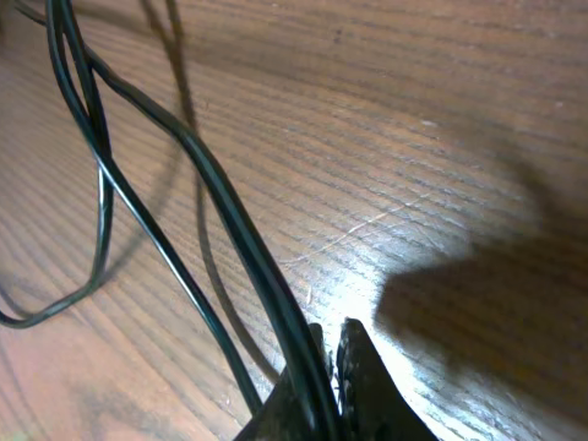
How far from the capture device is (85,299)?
0.624 feet

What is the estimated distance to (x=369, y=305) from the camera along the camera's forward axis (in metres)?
0.111

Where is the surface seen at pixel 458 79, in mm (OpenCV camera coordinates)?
(41, -35, 96)

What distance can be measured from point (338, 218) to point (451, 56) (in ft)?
0.171

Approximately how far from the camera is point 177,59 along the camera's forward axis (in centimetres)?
15.1

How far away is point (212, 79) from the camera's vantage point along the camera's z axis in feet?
0.465

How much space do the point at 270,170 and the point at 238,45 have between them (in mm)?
45

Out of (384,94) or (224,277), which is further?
(224,277)

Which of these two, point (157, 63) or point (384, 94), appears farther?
point (157, 63)

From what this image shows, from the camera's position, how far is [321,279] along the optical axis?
120 mm

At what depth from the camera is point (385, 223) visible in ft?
0.354

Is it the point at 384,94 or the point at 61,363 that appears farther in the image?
the point at 61,363

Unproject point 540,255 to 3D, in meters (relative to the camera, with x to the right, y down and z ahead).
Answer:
(0.057, 0.008, 0.087)

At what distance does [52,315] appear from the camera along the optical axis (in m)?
0.206

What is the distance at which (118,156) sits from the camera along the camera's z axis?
0.173m

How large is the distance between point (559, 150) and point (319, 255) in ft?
0.224

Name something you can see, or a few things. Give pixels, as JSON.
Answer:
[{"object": "black cable", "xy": [234, 214]}]

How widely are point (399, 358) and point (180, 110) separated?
11.5 centimetres
